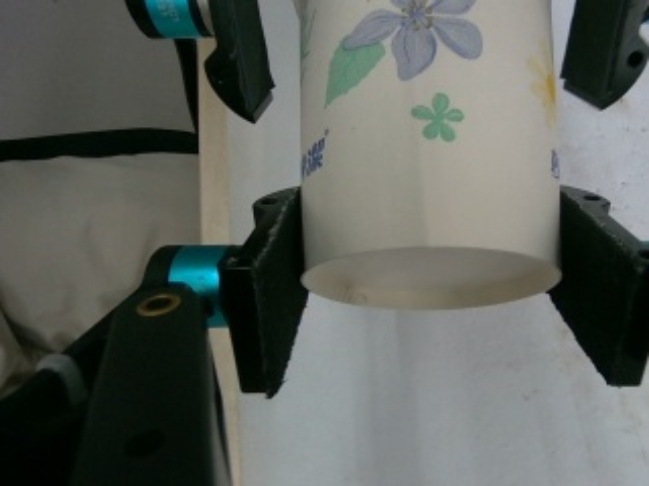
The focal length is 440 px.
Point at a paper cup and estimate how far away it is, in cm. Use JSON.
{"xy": [430, 163], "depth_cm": 7.8}
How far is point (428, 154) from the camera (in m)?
0.078
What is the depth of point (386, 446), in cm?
17.9
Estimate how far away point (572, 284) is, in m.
0.096
